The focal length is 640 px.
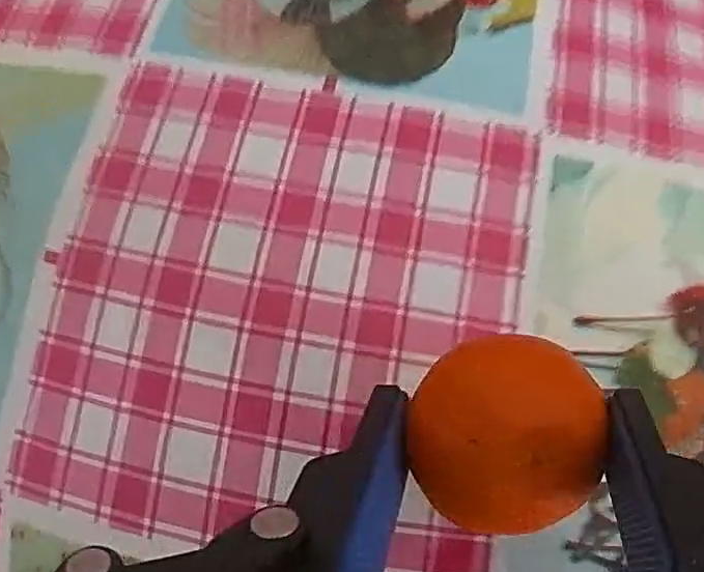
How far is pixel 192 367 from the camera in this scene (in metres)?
0.153

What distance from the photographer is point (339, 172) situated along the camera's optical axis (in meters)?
0.167

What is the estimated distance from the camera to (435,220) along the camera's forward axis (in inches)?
6.44

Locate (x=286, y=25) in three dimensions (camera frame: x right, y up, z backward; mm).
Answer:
(-22, 76, -179)

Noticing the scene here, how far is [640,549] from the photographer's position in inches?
3.48

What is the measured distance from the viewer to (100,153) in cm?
16.8

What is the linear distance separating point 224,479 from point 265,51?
0.117 m

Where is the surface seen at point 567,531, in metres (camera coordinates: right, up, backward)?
(0.050, -0.062, -0.142)

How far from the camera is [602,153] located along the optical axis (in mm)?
168

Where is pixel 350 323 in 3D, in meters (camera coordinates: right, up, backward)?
(0.000, -0.009, -0.157)

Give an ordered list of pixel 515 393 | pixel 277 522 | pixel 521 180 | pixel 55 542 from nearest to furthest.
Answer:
pixel 277 522
pixel 515 393
pixel 55 542
pixel 521 180

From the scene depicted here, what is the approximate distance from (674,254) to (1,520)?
197 millimetres

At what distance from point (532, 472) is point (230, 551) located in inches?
2.15

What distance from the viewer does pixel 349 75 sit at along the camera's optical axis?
174 mm

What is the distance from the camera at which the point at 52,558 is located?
5.44 inches

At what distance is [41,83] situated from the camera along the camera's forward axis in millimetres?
174

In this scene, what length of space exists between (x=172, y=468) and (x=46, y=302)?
5.5 centimetres

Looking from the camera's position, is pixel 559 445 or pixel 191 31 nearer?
pixel 559 445

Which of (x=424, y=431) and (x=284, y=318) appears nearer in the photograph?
(x=424, y=431)

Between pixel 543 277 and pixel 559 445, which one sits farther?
pixel 543 277

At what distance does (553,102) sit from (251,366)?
111mm

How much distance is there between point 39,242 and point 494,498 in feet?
0.435

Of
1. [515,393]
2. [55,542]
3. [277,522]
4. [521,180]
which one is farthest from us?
[521,180]
